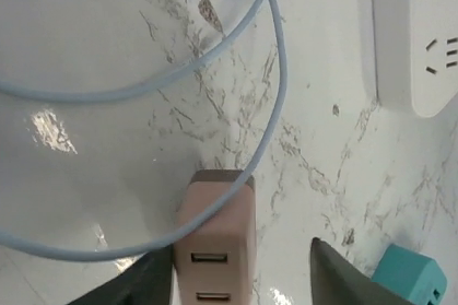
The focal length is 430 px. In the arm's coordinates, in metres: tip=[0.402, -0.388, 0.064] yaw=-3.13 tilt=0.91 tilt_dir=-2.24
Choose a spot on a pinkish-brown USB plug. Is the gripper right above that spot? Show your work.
Pinkish-brown USB plug: at (213, 259)
Spot straight below the gripper: (240, 249)
Error right in the picture ~ -0.010 m
Error up in the picture ~ -0.001 m
Picture right, in the arm's axes = (cos(yaw), sin(yaw)) = (cos(-3.13), sin(-3.13)) = (-1.000, -0.012)
Picture up, in the arm's axes = (-sin(yaw), cos(yaw)) = (0.012, -1.000)
Move = error right * picture right + error up * picture up = -0.010 * (-1.000, -0.012) + (-0.001) * (0.012, -1.000) = (0.010, 0.001) m
New position = tip + move = (0.402, -0.388) + (0.010, 0.001) = (0.412, -0.387) m
Distance to move = sqrt(0.010**2 + 0.001**2) = 0.010 m
Lined up (within 0.02 m)? 0.010 < 0.02, so yes
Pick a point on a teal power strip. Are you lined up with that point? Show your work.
Teal power strip: at (412, 276)
Spot straight below the gripper: (240, 249)
Error right in the picture ~ 0.169 m
Error up in the picture ~ -0.065 m
Picture right, in the arm's axes = (cos(yaw), sin(yaw)) = (cos(-3.13), sin(-3.13)) = (-1.000, -0.012)
Picture up, in the arm's axes = (-sin(yaw), cos(yaw)) = (0.012, -1.000)
Move = error right * picture right + error up * picture up = 0.169 * (-1.000, -0.012) + (-0.065) * (0.012, -1.000) = (-0.170, 0.063) m
New position = tip + move = (0.402, -0.388) + (-0.170, 0.063) = (0.232, -0.325) m
Distance to move = sqrt((-0.170)**2 + 0.063**2) = 0.181 m
Lined up (within 0.02 m)? 0.181 >= 0.02, so no
